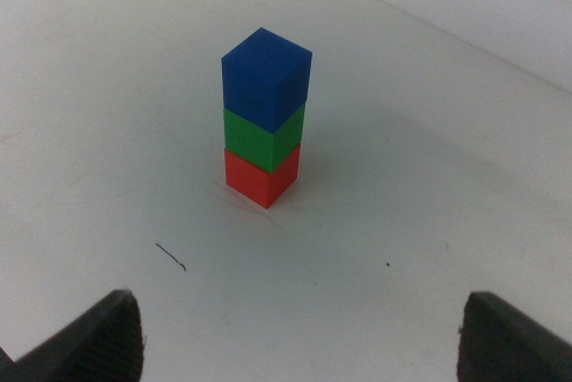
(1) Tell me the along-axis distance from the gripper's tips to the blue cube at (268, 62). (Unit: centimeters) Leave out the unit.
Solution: 28.9
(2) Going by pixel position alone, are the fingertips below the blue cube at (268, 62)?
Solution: yes
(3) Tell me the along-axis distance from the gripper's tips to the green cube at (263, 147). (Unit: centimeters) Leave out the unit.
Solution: 31.3
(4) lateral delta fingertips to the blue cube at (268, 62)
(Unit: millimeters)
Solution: left 13
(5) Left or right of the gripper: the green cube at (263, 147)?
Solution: left
